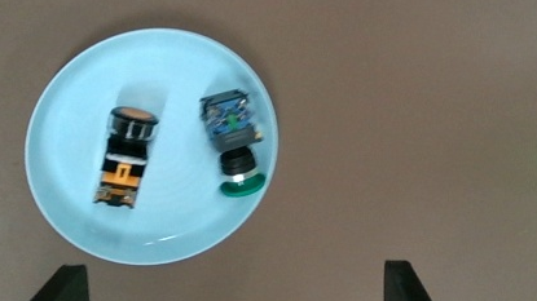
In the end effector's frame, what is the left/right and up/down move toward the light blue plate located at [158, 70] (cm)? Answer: 7.5 cm to the left, 5.3 cm up
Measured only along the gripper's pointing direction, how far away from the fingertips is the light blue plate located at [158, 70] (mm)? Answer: 221 mm
